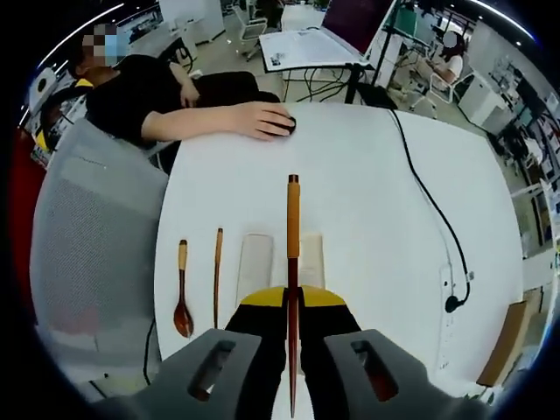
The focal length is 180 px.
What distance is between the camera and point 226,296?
0.26 meters

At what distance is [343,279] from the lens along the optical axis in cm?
27.2

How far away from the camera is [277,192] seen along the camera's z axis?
336mm

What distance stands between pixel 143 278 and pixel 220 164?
0.30m

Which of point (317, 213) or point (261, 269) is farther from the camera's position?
point (317, 213)

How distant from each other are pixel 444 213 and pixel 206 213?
0.50m

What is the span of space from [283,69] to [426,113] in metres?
2.12

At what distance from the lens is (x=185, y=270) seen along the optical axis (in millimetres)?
278

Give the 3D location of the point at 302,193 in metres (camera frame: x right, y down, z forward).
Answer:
(0.023, -0.019, 0.334)

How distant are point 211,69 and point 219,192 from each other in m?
2.71

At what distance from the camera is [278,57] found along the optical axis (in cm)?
36.5

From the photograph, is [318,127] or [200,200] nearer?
[200,200]

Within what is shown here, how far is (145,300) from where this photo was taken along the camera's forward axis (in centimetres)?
25.4

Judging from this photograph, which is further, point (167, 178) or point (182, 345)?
point (167, 178)

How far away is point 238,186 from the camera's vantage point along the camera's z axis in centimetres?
34.2

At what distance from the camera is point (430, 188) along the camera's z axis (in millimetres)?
336

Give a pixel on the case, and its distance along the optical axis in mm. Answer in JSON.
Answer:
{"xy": [255, 268], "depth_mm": 282}

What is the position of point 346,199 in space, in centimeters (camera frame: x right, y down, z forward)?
(10.5, -0.8, 32.7)
